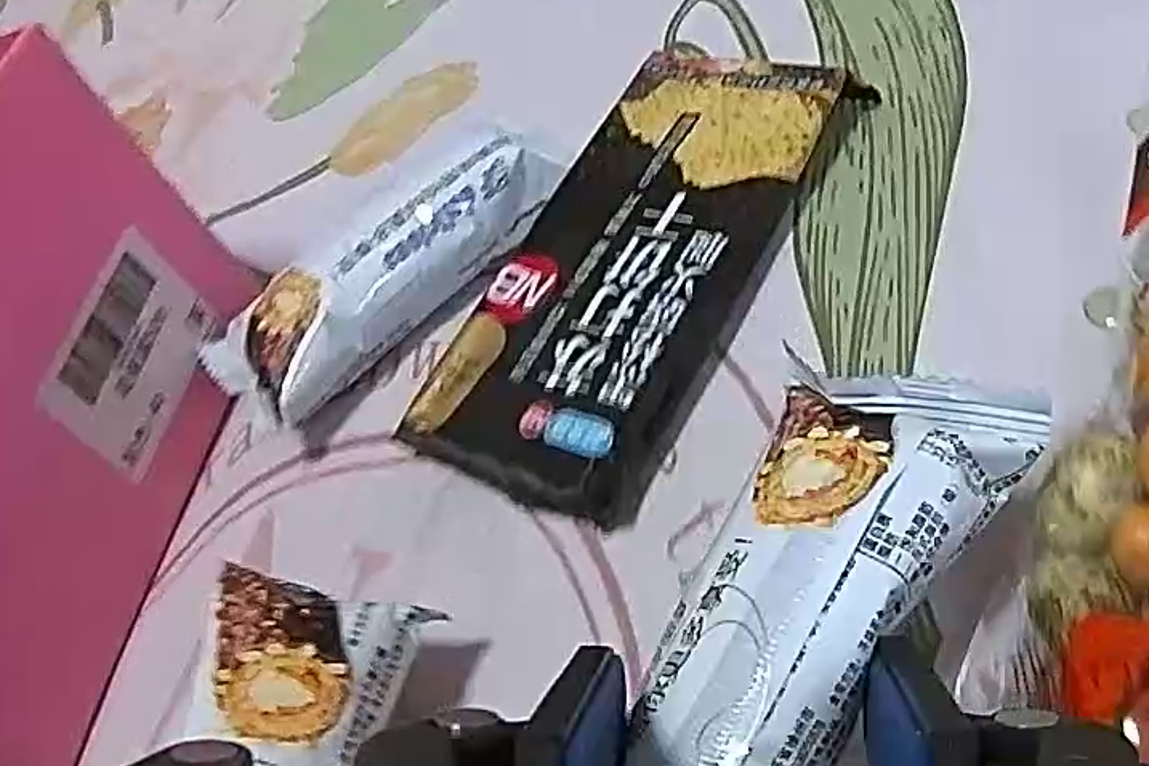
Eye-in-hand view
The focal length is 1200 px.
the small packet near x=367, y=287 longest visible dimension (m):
0.092
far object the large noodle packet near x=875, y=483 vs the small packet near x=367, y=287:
small packet
